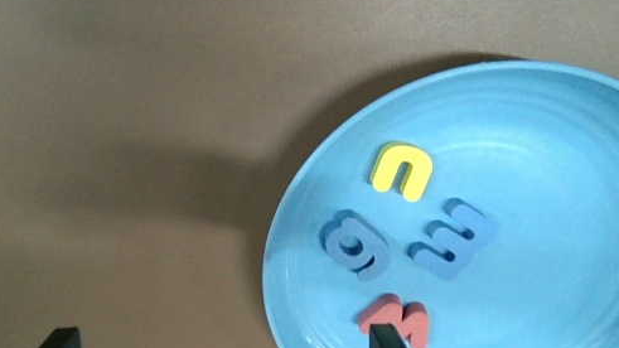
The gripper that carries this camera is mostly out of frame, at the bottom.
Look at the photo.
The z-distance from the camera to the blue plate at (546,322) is 24cm.
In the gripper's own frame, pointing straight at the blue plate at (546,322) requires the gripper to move down.
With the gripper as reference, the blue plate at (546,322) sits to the right.
